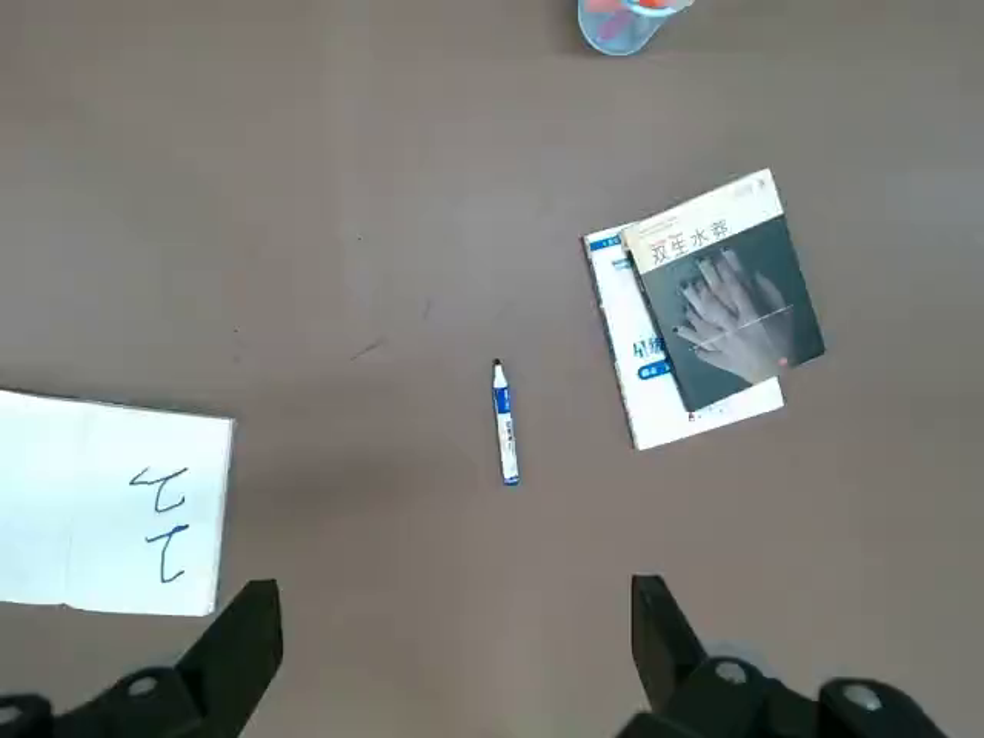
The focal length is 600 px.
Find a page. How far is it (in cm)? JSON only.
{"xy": [156, 469], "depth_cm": 59.6}
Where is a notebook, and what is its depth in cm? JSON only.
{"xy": [111, 488], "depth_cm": 59.1}
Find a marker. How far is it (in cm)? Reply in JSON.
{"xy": [500, 388], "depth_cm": 62.7}
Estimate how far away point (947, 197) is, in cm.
66.3
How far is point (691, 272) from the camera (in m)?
0.616
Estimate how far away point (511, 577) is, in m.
0.657
